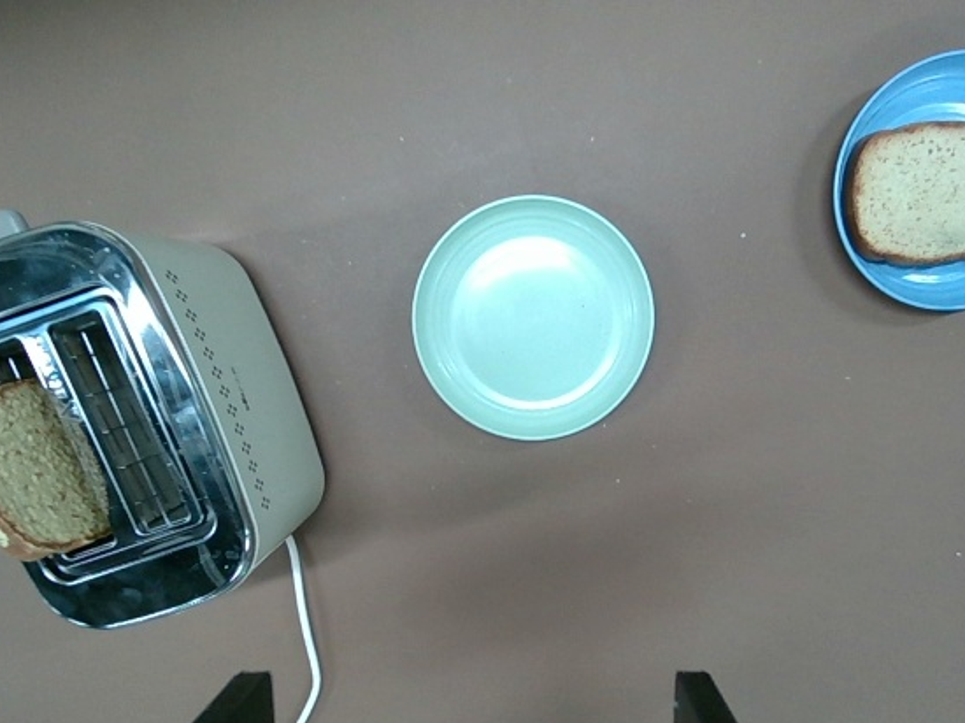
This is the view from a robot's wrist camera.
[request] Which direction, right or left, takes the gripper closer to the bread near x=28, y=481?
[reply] Left
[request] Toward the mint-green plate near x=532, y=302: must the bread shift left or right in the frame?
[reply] Right
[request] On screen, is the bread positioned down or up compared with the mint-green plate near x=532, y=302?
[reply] Down
